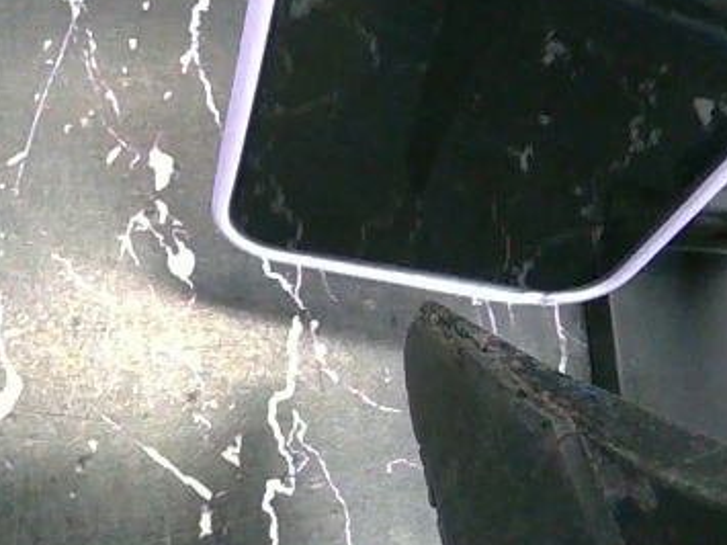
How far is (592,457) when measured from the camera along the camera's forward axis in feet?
0.298

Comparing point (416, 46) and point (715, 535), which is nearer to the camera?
point (715, 535)

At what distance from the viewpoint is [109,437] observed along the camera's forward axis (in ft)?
0.590

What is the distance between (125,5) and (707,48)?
12.6 centimetres

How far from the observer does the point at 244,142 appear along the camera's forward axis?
145 millimetres

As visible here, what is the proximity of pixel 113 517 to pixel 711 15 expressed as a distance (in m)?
0.138

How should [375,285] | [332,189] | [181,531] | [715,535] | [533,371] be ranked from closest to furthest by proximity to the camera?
1. [715,535]
2. [533,371]
3. [332,189]
4. [181,531]
5. [375,285]

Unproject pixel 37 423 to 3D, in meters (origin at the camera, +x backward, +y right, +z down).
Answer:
(-0.175, -0.067, 0.031)

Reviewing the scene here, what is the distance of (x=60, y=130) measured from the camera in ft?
0.617

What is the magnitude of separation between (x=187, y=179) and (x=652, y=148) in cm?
9.7

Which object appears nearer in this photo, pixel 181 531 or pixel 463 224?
pixel 463 224

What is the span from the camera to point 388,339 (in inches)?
8.10

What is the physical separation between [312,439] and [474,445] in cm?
7.9

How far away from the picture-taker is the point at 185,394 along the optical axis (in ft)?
0.614

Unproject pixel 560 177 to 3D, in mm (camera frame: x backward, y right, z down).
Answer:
(-149, 30, -15)

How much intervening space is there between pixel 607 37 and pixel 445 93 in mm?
23

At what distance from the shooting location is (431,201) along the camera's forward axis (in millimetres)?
155

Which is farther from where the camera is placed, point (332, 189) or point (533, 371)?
point (332, 189)

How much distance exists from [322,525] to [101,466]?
4.8cm

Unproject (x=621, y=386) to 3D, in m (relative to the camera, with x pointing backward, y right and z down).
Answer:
(-0.220, 0.057, 0.025)

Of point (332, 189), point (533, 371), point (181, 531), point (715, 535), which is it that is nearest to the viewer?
point (715, 535)

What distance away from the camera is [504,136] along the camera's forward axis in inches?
5.65

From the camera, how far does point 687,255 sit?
23.5 cm
